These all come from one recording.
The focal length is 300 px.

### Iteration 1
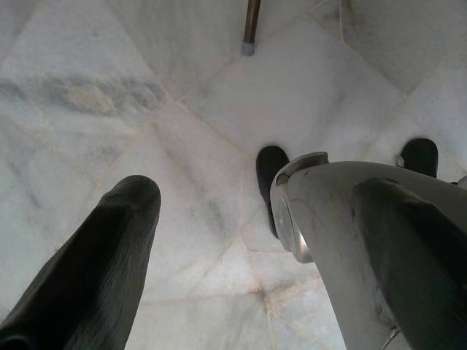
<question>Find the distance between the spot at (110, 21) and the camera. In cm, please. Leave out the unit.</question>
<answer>54.9</answer>
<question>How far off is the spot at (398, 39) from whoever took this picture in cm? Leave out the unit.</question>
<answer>54.4</answer>
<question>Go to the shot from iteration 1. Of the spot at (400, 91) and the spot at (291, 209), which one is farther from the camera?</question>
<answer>spot at (400, 91)</answer>
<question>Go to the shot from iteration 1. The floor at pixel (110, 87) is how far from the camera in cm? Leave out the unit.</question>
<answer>56.3</answer>

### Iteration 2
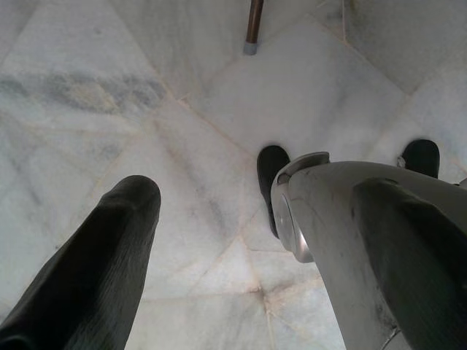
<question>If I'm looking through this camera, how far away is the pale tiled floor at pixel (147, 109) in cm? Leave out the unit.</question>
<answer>56.7</answer>
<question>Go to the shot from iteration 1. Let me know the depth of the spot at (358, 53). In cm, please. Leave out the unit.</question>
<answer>54.8</answer>
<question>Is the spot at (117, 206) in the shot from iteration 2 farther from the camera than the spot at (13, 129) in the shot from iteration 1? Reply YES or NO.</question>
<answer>NO</answer>
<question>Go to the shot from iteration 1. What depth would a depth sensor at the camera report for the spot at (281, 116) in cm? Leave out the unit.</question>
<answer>56.2</answer>
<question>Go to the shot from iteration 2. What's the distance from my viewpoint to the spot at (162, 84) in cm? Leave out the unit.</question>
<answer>56.1</answer>
